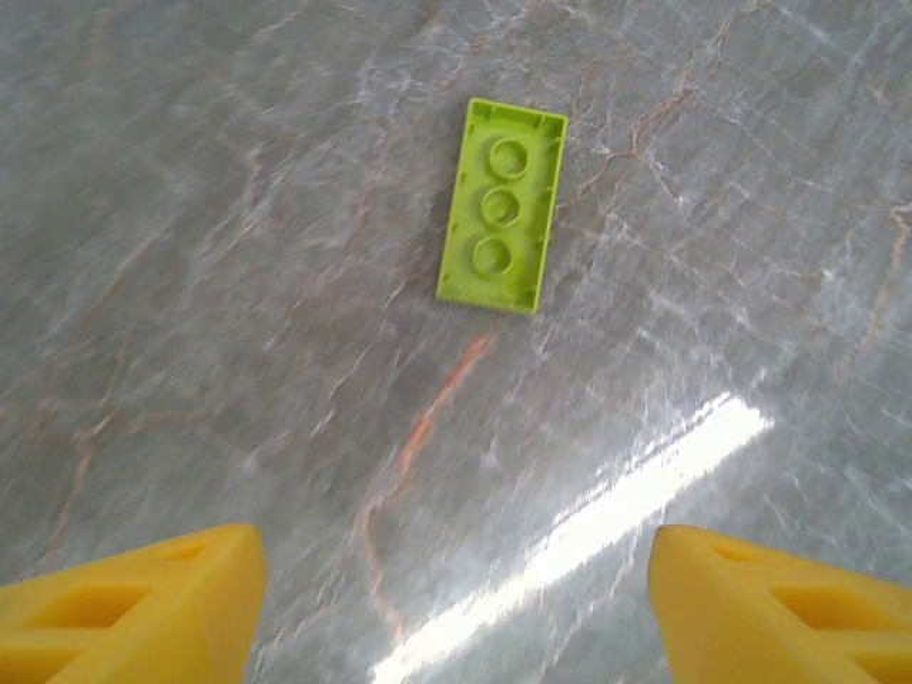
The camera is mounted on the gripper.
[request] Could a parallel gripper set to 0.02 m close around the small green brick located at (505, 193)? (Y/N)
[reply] N.
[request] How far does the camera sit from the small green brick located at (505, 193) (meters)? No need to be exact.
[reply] 0.18 m.
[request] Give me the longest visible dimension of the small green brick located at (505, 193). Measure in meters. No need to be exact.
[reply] 0.06 m.
